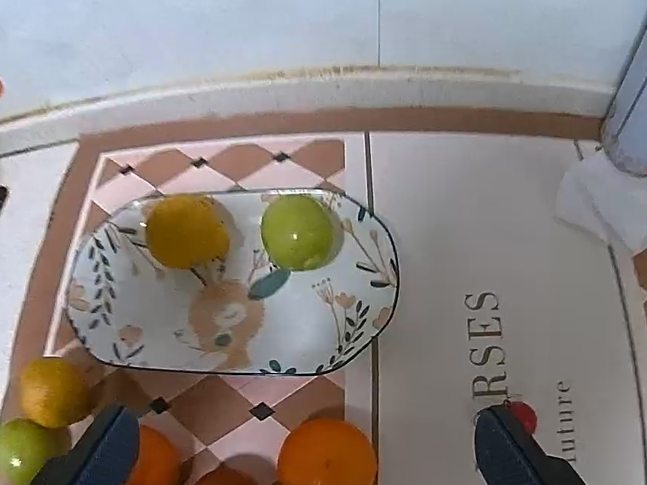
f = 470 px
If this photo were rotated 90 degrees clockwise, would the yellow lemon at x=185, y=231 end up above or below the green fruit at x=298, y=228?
above
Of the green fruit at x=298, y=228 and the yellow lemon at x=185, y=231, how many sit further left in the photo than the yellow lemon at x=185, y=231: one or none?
none
